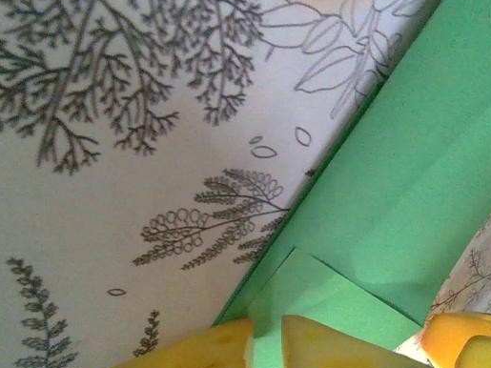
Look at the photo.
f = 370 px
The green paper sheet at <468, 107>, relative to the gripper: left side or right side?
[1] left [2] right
[2] right
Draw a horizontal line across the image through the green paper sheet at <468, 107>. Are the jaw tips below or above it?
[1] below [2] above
[1] below
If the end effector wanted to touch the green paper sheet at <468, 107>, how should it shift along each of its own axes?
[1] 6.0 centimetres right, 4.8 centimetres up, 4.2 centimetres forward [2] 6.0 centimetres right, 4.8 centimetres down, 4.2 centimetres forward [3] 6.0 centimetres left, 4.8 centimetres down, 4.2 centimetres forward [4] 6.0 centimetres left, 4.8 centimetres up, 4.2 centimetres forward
[1] 6.0 centimetres right, 4.8 centimetres up, 4.2 centimetres forward
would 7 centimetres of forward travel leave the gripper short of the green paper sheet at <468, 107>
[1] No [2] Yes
[1] No
